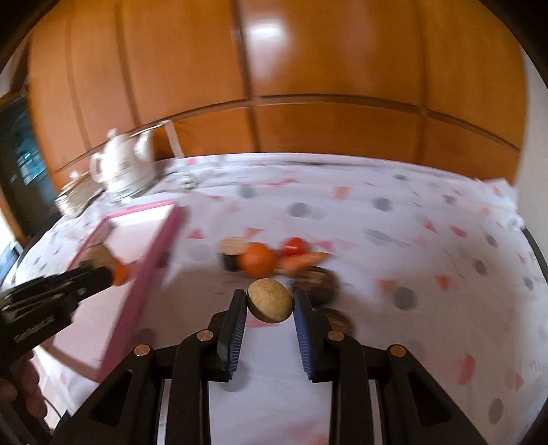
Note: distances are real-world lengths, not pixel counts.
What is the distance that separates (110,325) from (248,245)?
196mm

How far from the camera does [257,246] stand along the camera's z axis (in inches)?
8.75

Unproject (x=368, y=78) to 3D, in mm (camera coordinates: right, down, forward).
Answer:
(196, -317, 291)

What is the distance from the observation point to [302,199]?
33.5cm

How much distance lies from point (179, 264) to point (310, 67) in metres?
0.427

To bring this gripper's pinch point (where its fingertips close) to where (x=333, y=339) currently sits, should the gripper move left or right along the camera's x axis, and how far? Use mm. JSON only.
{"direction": "right", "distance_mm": 25}

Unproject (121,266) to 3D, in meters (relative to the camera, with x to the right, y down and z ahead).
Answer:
(-0.193, 0.035, 0.225)

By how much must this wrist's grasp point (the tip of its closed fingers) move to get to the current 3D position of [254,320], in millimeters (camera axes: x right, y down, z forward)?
(-15, 41, 60)

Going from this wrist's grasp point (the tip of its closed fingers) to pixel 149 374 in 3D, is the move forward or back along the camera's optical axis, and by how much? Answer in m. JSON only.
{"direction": "back", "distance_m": 0.074}

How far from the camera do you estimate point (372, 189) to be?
0.302m

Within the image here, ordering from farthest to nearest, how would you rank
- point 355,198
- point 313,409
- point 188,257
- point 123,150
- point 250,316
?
point 123,150
point 355,198
point 188,257
point 250,316
point 313,409

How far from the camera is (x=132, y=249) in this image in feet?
0.926

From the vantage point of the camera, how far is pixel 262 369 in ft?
0.498

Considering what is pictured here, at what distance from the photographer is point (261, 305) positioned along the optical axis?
11.1 centimetres

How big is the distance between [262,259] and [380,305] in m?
0.131

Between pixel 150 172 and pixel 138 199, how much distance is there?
0.352ft

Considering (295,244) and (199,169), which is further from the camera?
(199,169)

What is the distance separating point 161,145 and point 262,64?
365mm

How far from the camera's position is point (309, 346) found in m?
0.076

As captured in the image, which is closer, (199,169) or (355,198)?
(355,198)

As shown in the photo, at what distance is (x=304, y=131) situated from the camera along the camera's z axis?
0.413 metres

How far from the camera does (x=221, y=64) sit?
338mm

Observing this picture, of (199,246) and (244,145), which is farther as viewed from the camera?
(244,145)

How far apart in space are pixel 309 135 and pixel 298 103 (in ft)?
0.250

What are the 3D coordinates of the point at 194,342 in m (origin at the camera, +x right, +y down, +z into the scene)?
(-0.029, 0.041, 0.072)

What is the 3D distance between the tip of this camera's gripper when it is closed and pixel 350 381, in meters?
0.081

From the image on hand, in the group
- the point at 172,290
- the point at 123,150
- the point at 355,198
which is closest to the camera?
the point at 172,290
